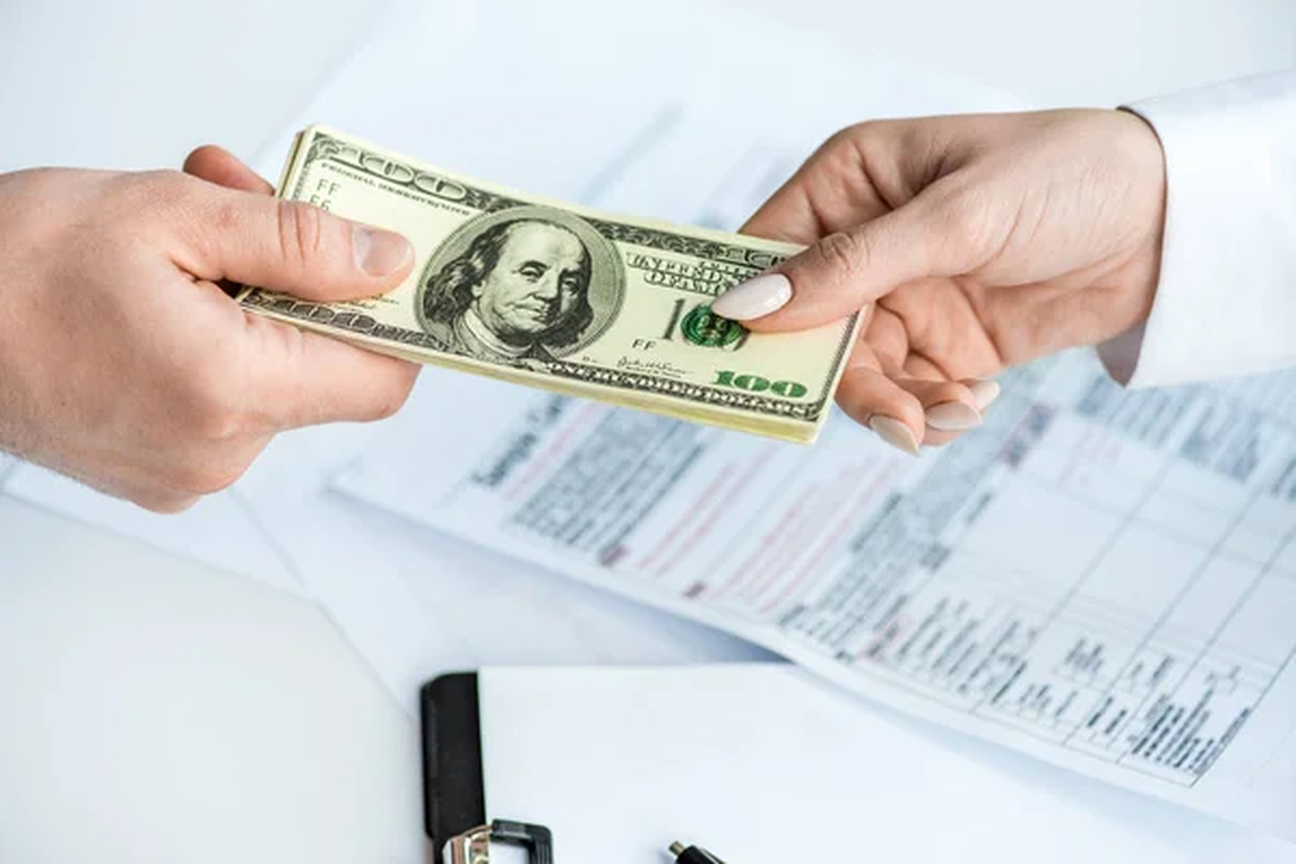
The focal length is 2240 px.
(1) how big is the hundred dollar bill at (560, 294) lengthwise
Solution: 15.0cm.
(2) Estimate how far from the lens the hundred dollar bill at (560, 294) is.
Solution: 57.5cm.
